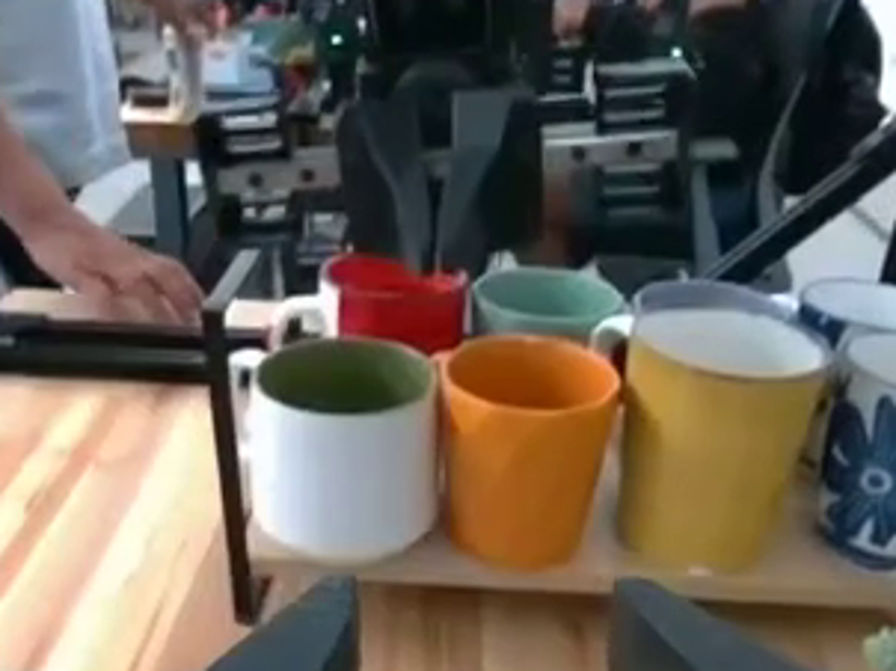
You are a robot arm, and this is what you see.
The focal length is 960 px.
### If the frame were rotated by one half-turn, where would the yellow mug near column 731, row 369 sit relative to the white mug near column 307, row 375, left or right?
left

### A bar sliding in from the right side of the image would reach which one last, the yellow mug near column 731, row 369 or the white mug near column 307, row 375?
the white mug

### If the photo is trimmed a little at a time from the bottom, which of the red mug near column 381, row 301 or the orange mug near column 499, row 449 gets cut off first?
the orange mug

